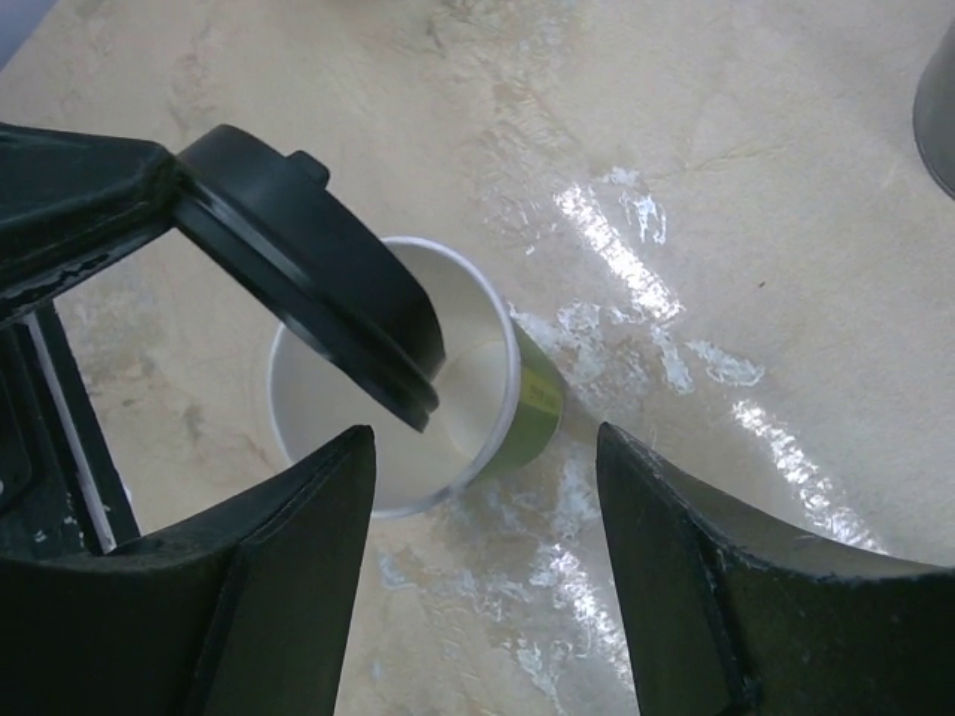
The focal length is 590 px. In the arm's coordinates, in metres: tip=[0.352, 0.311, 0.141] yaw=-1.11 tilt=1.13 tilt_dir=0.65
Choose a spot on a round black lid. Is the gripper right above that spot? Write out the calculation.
Round black lid: at (314, 263)
Where the gripper would land: (483, 437)
Error right in the picture ~ -0.008 m
Error up in the picture ~ 0.026 m
Picture right, in the arm's axes = (cos(yaw), sin(yaw)) = (cos(-1.11), sin(-1.11)) = (0.445, -0.896)
Picture up, in the arm's axes = (-sin(yaw), cos(yaw)) = (0.896, 0.445)
Move = error right * picture right + error up * picture up = -0.008 * (0.445, -0.896) + 0.026 * (0.896, 0.445) = (0.020, 0.019) m
New position = tip + move = (0.352, 0.311) + (0.020, 0.019) = (0.372, 0.330) m
Length of the move = sqrt(0.020**2 + 0.019**2) = 0.028 m
Lined up (within 0.02 m)? 0.028 >= 0.02, so no
